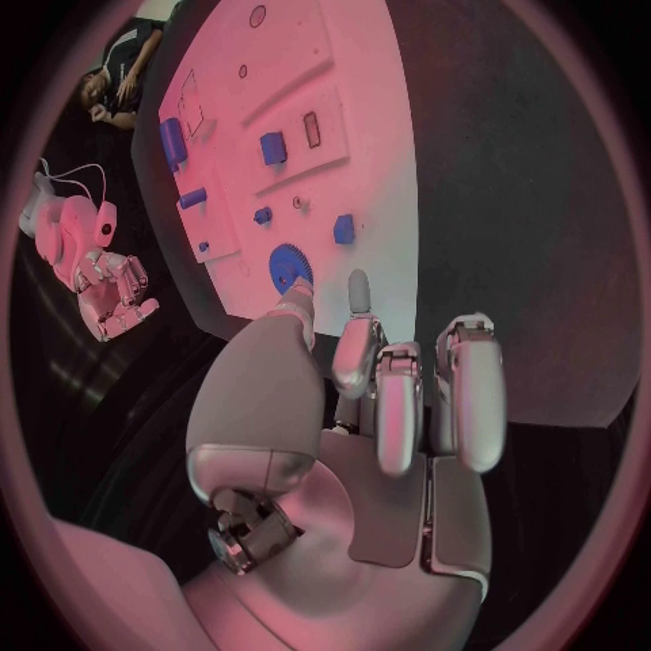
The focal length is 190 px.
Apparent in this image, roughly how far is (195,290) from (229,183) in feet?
1.169

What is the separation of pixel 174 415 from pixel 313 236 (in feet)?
3.041

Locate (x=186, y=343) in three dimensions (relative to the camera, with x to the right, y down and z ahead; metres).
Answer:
(-0.891, 0.088, 0.953)

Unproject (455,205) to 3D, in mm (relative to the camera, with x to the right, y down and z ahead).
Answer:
(103, -79, 118)

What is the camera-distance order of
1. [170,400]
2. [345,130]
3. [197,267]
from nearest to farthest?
1. [345,130]
2. [197,267]
3. [170,400]

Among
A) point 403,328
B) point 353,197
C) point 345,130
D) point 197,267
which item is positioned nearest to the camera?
point 345,130

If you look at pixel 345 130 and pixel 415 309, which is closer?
pixel 345 130

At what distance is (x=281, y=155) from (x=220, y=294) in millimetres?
306

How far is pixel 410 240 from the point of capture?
0.150 m

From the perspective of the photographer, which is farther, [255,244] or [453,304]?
[255,244]

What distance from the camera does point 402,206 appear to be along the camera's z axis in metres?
0.138

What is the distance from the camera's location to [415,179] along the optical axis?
0.122m

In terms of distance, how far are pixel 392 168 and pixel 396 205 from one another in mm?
26

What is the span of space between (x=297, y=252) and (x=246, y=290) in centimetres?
15.1

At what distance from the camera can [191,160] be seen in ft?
0.655

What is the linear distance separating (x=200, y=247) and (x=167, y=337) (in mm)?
951

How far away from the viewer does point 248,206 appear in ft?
0.677

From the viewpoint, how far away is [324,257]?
199 mm

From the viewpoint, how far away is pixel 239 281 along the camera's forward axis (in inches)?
11.89

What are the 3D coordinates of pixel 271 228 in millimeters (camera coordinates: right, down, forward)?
(-71, -97, 211)

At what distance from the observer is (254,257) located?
251 mm

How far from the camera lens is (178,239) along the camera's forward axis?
354 millimetres

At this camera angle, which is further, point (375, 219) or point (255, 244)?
point (255, 244)
